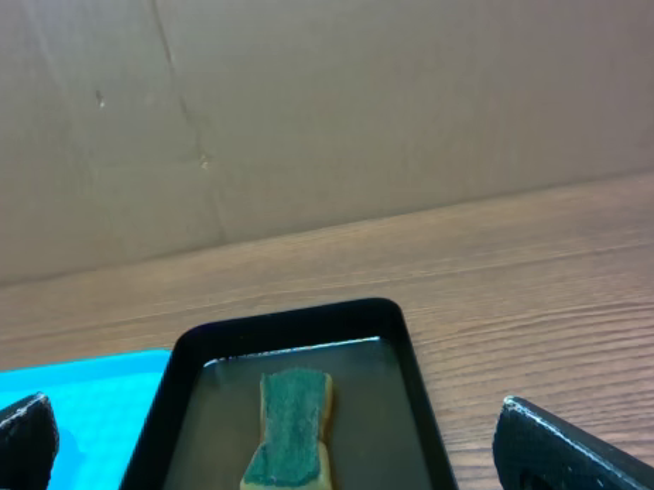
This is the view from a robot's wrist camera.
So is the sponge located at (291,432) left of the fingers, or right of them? right
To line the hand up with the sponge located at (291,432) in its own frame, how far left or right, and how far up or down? 11 millimeters to the right, then 151 millimeters down
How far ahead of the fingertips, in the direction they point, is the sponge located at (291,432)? 143 millimeters
